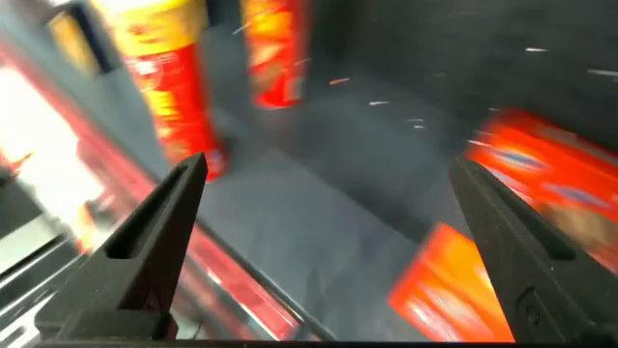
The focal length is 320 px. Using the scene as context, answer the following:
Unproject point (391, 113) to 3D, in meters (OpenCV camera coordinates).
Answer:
(0.121, -0.085, 0.454)

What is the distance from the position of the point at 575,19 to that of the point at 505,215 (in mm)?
329

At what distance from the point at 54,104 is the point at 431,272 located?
537mm

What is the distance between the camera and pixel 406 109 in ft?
1.50

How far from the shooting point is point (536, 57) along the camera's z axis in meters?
0.33

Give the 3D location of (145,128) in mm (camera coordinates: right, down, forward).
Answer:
(-215, -59, 416)

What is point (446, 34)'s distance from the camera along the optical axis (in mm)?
376

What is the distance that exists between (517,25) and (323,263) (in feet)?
1.05

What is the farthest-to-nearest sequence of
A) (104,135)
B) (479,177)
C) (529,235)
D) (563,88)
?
(104,135) > (563,88) > (479,177) > (529,235)

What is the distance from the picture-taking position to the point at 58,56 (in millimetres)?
504

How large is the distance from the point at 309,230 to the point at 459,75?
10.49 inches

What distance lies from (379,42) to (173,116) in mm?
291

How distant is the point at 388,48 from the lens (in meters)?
0.43

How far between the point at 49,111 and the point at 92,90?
2.56 inches

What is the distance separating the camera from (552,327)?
69 millimetres

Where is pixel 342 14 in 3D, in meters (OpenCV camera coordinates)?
(0.049, -0.225, 0.448)

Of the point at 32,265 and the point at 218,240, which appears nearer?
the point at 218,240

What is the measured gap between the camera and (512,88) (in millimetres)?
362

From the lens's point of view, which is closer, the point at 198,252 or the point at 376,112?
the point at 198,252

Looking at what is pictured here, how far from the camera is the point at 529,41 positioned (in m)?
0.33

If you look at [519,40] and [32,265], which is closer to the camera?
[519,40]

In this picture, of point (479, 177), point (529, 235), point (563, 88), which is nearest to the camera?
point (529, 235)

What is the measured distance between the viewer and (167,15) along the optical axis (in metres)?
0.25
